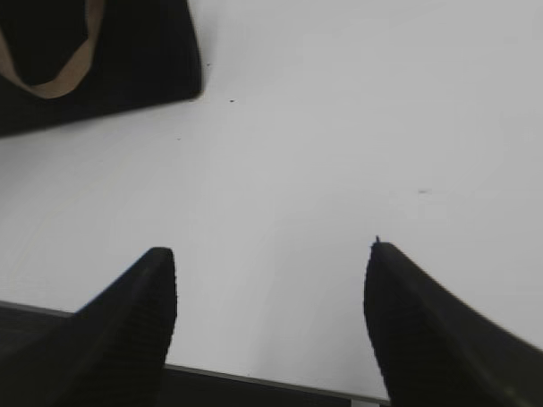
The surface at (x=504, y=350) or the surface at (x=339, y=346): which one is nearer the camera?
The surface at (x=504, y=350).
For the log: distance between the surface at (x=134, y=19) and the surface at (x=504, y=350)?
Approximately 37 cm.
Is the distance from the camera to the surface at (x=403, y=393) greater than the distance to the surface at (x=134, y=19)?
Nope.
How far does the surface at (x=88, y=290) lie from the point of view of this shot?
Approximately 35 cm.
Measure how far the surface at (x=123, y=190) and the surface at (x=88, y=290) are from each other.
Approximately 9 cm.
Let me check the distance from the surface at (x=164, y=170) to the surface at (x=403, y=393).
Approximately 34 cm.
Distance from camera to the surface at (x=123, y=190): does it exceed 20 cm?
Yep.
Let me know the depth of the surface at (x=164, y=170).
Approximately 41 cm.
